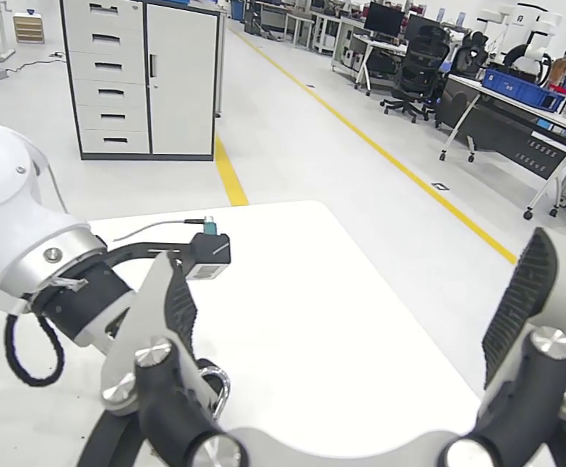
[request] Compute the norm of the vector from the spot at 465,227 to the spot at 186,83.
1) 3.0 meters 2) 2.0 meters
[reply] 2
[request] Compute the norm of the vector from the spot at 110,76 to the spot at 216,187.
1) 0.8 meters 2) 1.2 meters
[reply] 1
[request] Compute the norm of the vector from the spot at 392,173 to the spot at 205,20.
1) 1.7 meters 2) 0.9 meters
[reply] 1
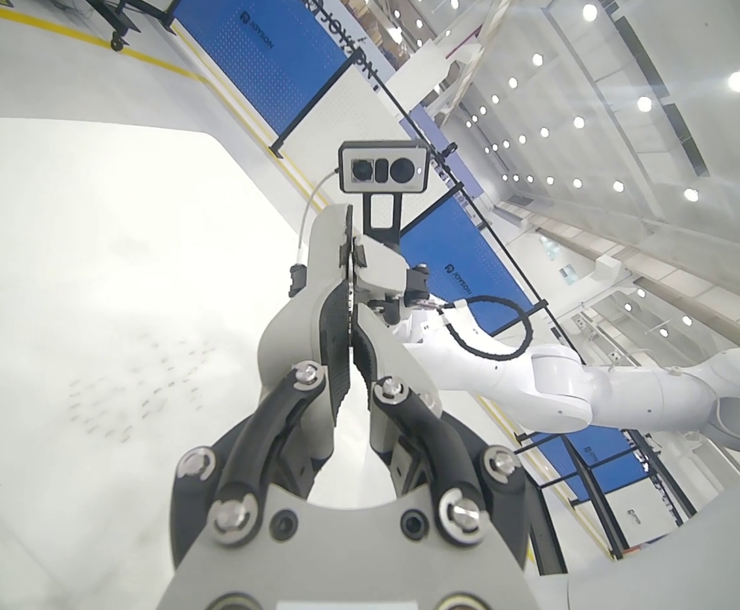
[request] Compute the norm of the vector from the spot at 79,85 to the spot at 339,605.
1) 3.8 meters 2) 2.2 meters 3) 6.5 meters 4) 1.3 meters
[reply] 2
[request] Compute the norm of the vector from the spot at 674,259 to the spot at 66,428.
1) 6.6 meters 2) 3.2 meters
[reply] 1
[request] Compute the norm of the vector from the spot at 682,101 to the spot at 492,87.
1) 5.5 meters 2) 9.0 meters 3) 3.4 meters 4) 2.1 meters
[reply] 3
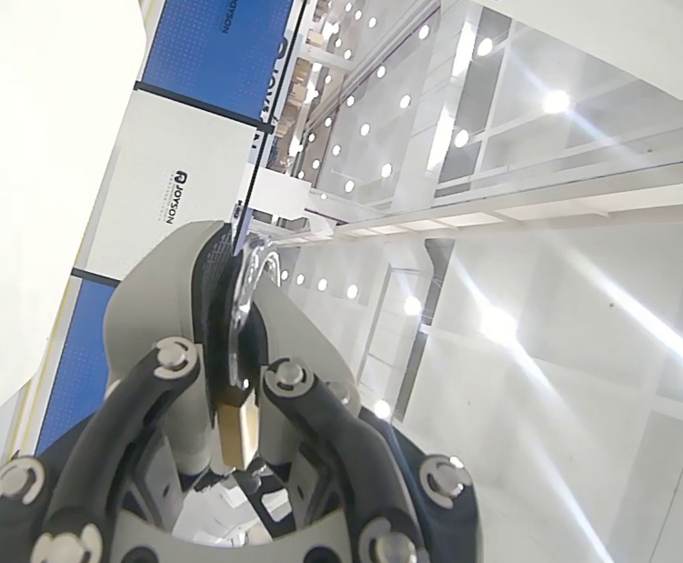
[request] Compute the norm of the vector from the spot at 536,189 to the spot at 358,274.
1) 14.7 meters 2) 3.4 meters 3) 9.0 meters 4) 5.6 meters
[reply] 2
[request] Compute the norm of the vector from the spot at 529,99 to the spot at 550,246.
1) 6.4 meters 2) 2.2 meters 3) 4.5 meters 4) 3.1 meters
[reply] 2
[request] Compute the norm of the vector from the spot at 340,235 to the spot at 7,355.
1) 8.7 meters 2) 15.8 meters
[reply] 1
